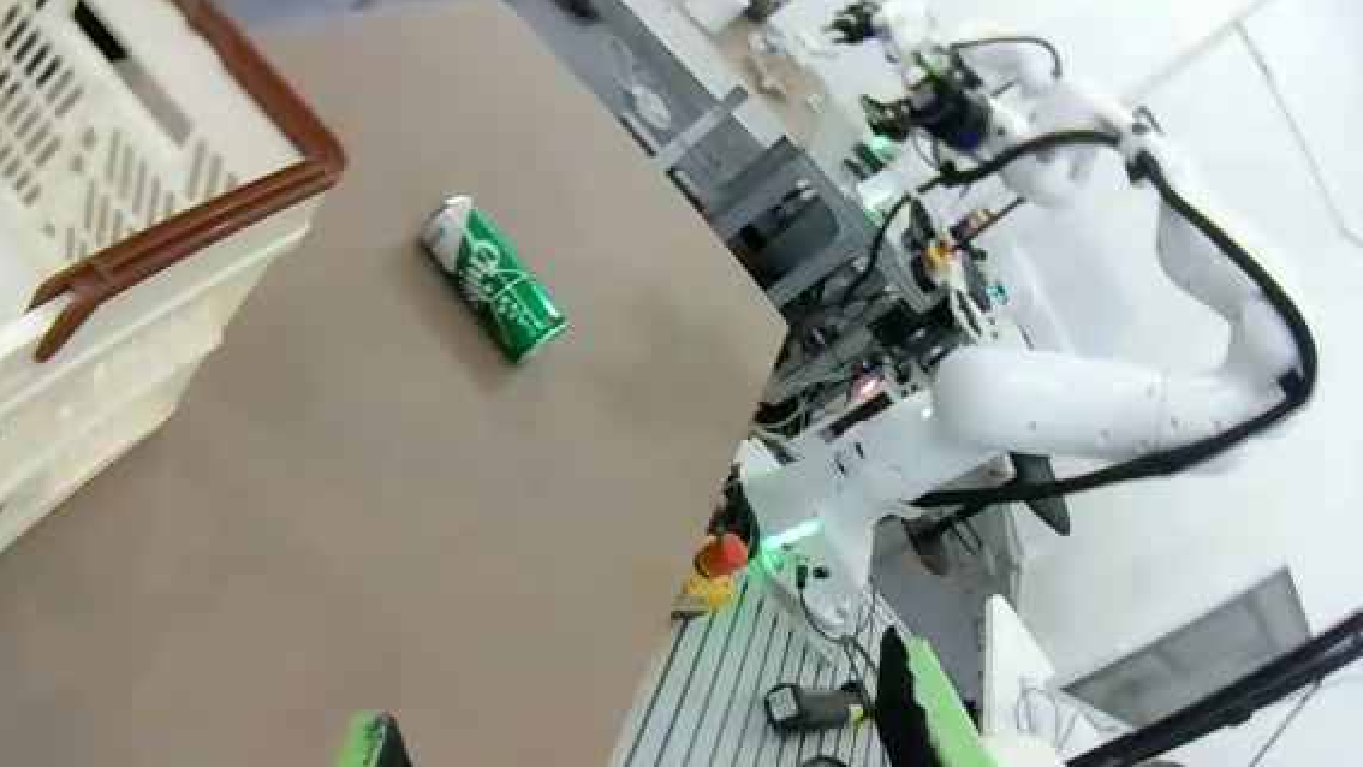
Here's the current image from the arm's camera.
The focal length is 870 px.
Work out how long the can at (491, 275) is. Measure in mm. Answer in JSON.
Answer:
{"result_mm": 131}
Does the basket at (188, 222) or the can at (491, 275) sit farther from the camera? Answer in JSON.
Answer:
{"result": "can"}
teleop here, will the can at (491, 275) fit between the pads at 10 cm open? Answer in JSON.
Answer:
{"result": true}
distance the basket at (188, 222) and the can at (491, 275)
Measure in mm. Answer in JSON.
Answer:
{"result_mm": 402}
